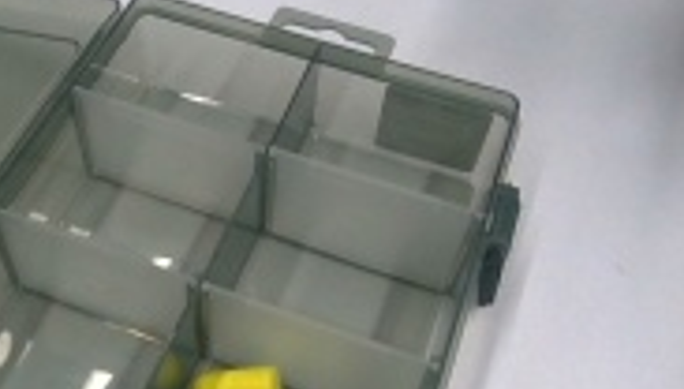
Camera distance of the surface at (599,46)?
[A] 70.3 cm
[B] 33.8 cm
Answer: B
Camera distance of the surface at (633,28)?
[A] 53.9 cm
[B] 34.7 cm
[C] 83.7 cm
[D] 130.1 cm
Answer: B
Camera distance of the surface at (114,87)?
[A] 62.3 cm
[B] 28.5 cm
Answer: B
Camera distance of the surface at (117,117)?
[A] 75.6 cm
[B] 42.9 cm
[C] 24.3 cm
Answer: C
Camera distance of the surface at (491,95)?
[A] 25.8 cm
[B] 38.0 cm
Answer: A
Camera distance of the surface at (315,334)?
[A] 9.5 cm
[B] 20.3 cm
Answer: B
